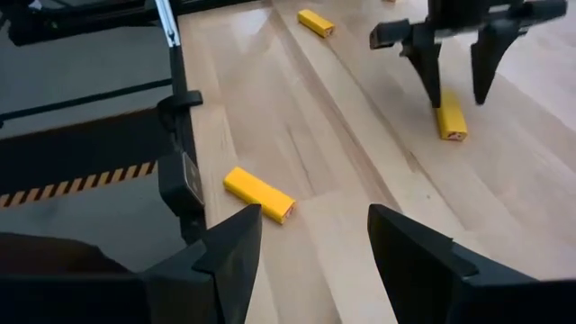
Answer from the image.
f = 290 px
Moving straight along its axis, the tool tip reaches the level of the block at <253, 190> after 16 centimeters.
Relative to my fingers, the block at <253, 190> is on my left.
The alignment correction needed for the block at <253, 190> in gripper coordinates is 5 centimeters to the left and 7 centimeters down.
